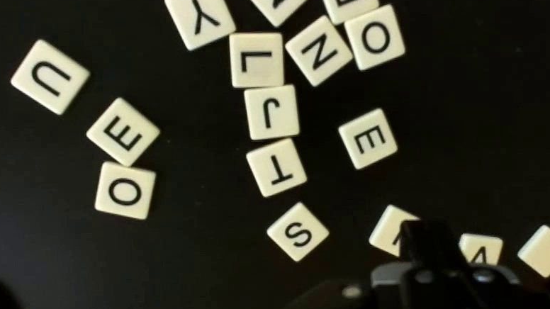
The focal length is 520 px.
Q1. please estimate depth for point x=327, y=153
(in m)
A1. 0.205 meters

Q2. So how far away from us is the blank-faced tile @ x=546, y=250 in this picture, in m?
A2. 0.221 meters

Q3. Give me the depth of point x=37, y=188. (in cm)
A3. 20.2 centimeters

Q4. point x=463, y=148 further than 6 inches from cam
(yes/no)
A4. yes

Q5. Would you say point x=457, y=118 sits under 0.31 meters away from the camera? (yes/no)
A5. yes

